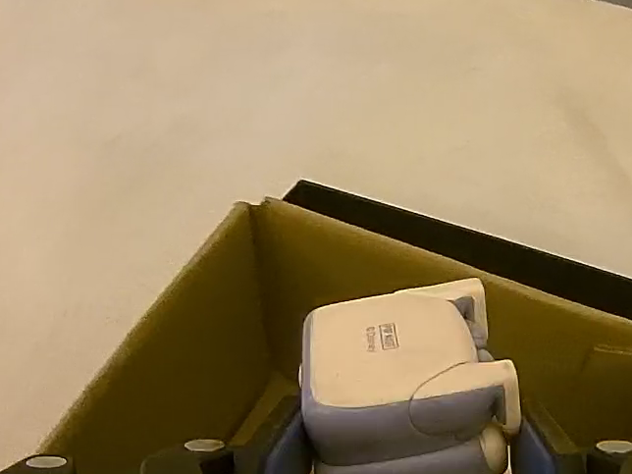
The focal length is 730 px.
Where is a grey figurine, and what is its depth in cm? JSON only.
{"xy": [408, 420], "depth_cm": 11.6}
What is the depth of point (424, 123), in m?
0.472
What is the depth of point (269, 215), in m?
0.246
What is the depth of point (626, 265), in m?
0.379
